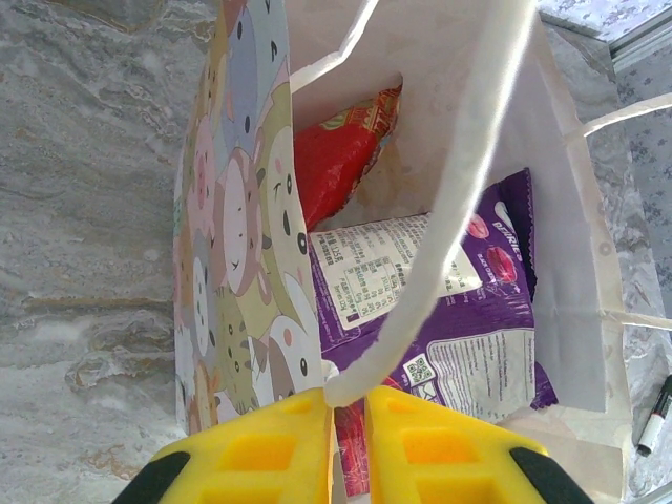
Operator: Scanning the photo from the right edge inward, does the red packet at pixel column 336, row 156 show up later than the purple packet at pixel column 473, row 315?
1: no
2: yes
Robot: 2
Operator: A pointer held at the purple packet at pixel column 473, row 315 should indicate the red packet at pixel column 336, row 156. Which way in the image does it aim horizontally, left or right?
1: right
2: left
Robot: 2
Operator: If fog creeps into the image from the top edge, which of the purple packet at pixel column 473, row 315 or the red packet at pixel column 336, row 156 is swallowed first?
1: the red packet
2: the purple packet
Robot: 1
